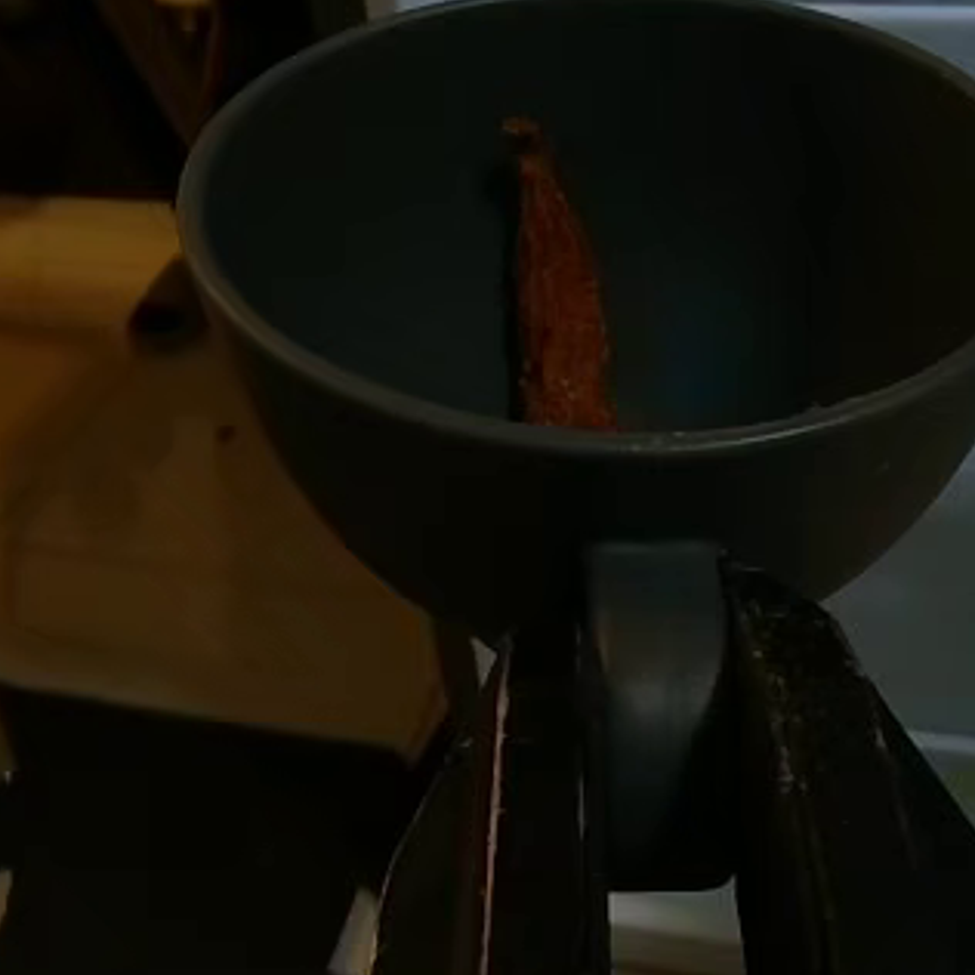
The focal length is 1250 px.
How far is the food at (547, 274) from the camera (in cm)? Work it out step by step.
Actual size ≈ 1.1 cm
Endpoints: (515, 277), (595, 272)
Size in the image = √((595 - 515)² + (277 - 272)²) = 80 px
Depth = focal length · actual size / size in the image = 1250 · 1.1 / 80 = 17.2 cm
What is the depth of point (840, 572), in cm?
12.2
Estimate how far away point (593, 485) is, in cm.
10.1
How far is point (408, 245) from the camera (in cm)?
17.5
